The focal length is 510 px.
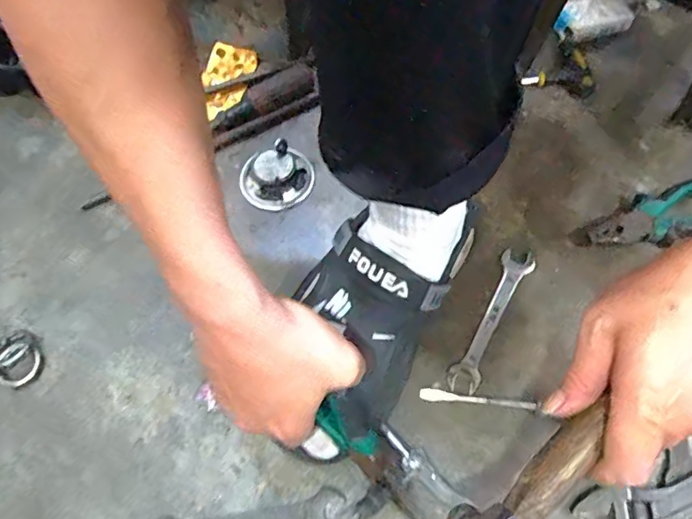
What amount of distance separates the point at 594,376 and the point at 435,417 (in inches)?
6.68

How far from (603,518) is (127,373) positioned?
0.40 metres

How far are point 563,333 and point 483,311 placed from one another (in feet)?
0.24

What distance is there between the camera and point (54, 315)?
1.531 feet

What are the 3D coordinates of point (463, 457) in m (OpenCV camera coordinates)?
(0.095, 0.160, 0.409)

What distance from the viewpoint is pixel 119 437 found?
421 millimetres

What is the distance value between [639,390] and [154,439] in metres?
0.35

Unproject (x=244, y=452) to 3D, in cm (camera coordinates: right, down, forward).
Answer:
(-8.1, 15.4, 41.6)

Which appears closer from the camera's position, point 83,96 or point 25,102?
point 83,96

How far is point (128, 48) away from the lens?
0.753 feet

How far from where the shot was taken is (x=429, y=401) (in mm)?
426

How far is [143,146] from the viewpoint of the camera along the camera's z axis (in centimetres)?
24.5

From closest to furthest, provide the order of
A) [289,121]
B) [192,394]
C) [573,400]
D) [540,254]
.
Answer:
[573,400] < [192,394] < [540,254] < [289,121]

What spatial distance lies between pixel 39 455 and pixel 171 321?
0.453 feet

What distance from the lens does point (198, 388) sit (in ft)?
1.44

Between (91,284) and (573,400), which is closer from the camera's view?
(573,400)

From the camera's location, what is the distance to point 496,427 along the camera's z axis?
0.42 m

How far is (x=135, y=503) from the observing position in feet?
1.30

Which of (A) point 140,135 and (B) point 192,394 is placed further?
(B) point 192,394

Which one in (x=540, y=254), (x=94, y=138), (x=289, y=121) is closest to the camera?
(x=94, y=138)

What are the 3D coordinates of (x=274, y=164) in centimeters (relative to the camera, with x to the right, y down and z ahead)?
(-7.0, -9.4, 51.1)

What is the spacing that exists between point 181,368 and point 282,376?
184 mm

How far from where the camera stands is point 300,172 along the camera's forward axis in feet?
1.73
